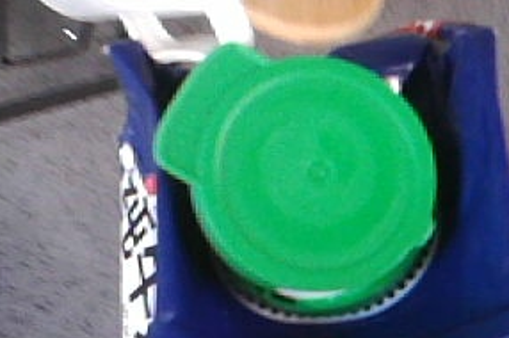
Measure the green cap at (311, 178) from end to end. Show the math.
Actual span ~ 3.5 cm
Edges: (202, 61), (404, 277)
Span in pixels = sqrt((404 - 202)**2 + (277 - 61)**2) = 296 px
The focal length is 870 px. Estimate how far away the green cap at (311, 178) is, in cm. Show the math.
Distance = focal length * actual span / span in pixels = 870 * 3.5 / 296 = 10.3 cm
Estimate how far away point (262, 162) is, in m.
0.10
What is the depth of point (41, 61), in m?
0.48
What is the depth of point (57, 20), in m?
0.49
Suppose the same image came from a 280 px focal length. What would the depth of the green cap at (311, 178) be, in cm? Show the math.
Distance = focal length * actual span / span in pixels = 280 * 3.5 / 296 = 3.3 cm
